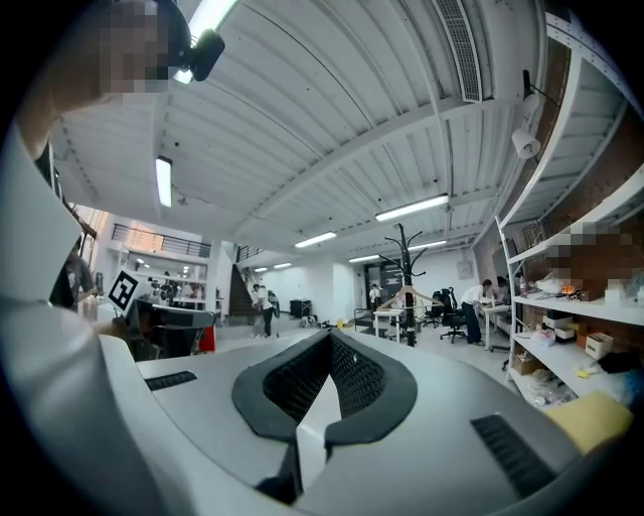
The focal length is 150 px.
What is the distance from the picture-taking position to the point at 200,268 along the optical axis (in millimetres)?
3311

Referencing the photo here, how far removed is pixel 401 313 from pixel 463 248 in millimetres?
3656

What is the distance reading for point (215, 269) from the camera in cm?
343.2

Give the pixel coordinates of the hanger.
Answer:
(407, 295)

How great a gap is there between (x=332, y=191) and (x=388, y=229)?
89.00 inches

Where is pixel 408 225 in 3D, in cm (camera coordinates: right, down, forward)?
(214.6, -81.8, 368.8)

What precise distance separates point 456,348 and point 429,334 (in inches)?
51.17

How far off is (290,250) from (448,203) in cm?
452.0

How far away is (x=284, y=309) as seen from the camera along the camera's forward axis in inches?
234.46

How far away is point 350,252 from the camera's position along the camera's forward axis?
5.717 metres

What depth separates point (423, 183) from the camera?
2.121 metres

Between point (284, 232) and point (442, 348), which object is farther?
point (284, 232)

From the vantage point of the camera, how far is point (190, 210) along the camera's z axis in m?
2.629

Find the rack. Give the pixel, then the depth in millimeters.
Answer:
(407,265), 1011 millimeters

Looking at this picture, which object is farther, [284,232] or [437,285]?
[437,285]

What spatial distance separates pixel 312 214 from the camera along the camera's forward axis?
3.216 metres

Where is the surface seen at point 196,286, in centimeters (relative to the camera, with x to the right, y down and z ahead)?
(-330.2, 77.6, 310.6)

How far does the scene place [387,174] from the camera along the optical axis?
6.653 feet
